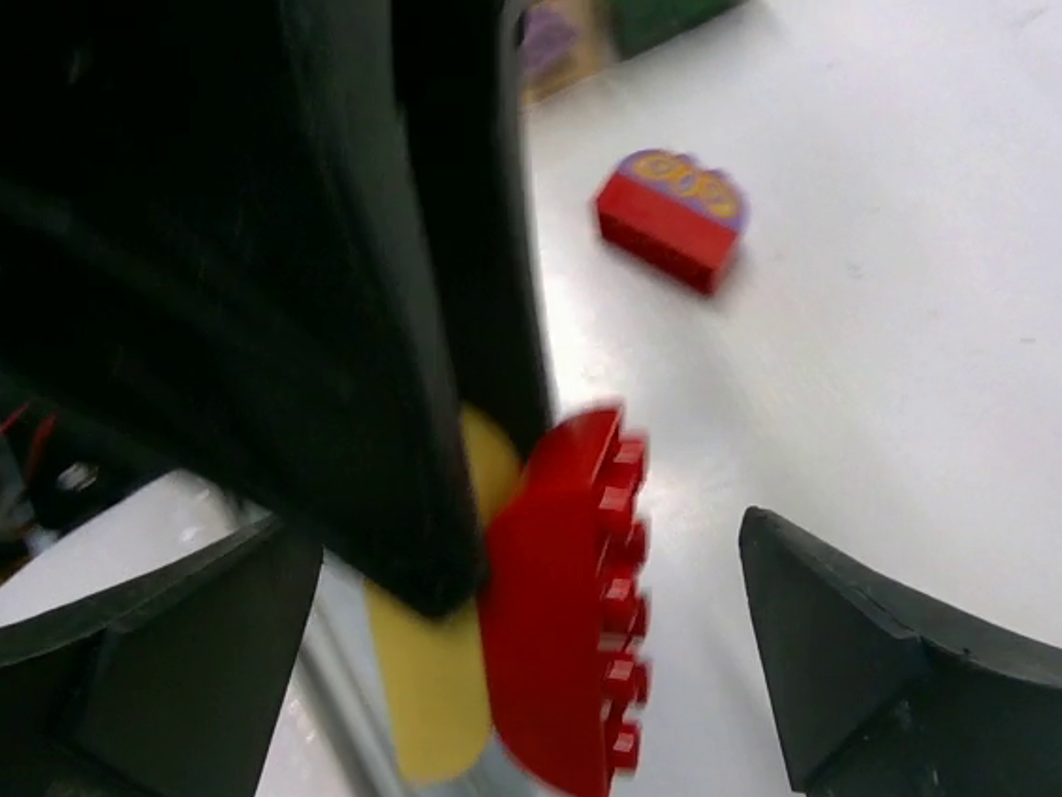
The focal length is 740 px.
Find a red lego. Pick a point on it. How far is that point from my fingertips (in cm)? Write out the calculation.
Where the fingertips would meet: at (526, 525), depth ≈ 14.9 cm
Red lego: at (562, 604), depth ≈ 11.0 cm
Forward = object depth - fingertip depth = 11.0 - 14.9 = -3.9 cm
Right of the fingertips ≈ 0.7 cm
Down from the fingertips ≈ 0.7 cm
Straight-line distance = sqrt(forward^2 + right^2 + down^2) = sqrt((-3.9)^2 + 0.7^2 + 0.7^2) = 4.0 cm
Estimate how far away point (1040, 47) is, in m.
0.34
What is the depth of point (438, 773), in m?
0.13
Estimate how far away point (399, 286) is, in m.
0.09
